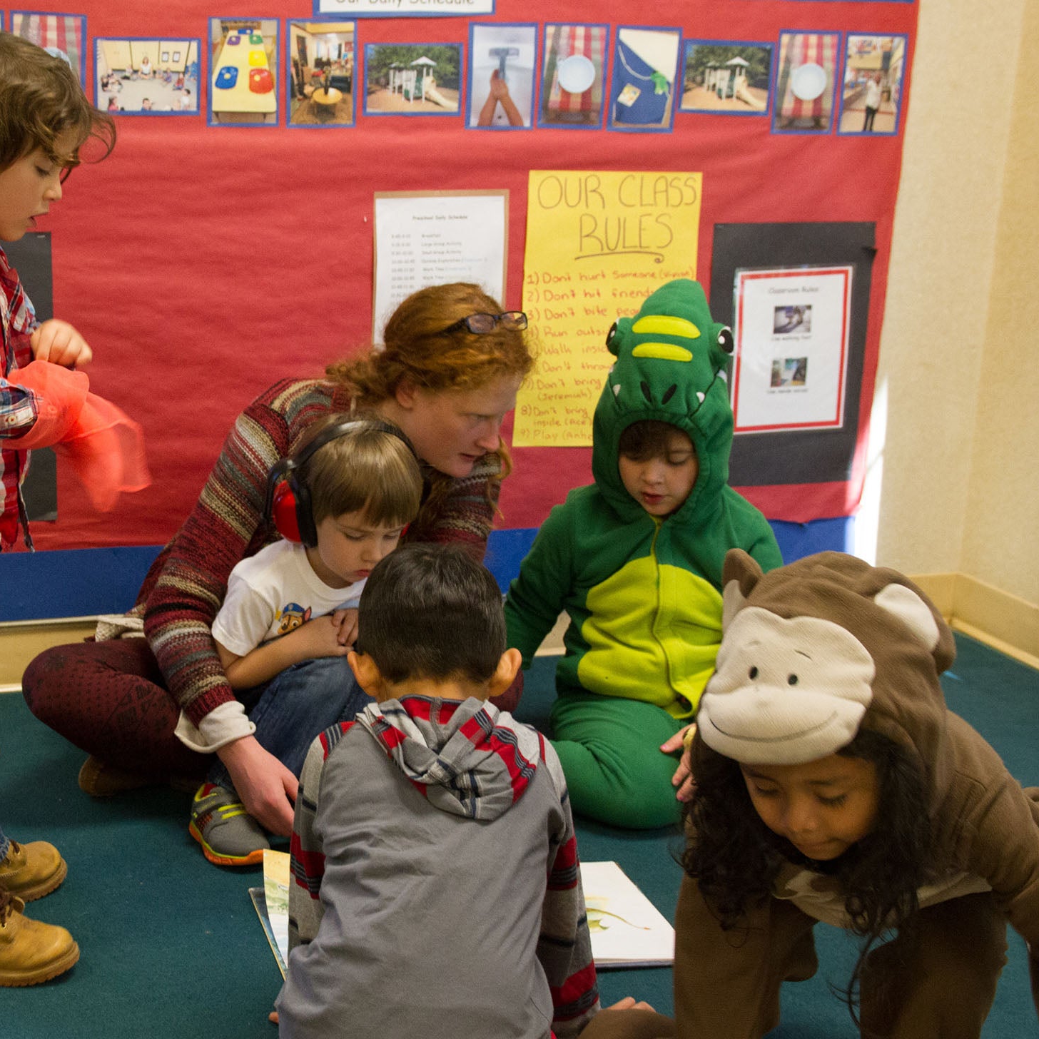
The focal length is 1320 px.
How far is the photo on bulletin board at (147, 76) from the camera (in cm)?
234.8
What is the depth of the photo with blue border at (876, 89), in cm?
275.0
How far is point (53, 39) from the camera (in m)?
2.29
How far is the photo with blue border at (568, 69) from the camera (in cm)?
257.4
